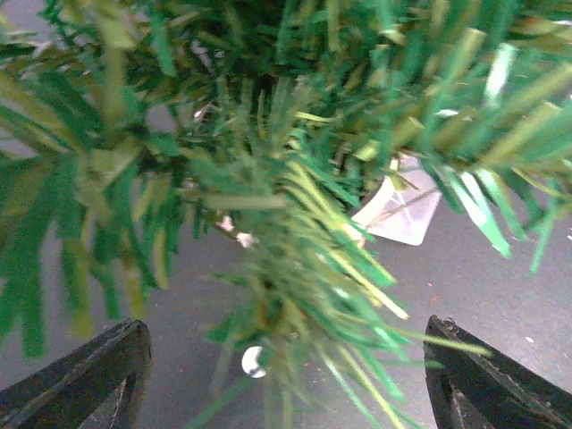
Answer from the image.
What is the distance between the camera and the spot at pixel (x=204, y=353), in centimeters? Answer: Looks like 19.4 cm.
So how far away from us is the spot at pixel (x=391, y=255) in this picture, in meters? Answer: About 0.211 m from the camera.
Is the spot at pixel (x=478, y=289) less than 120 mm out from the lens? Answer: No
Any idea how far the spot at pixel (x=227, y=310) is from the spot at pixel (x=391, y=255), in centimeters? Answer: About 10.2 cm apart.
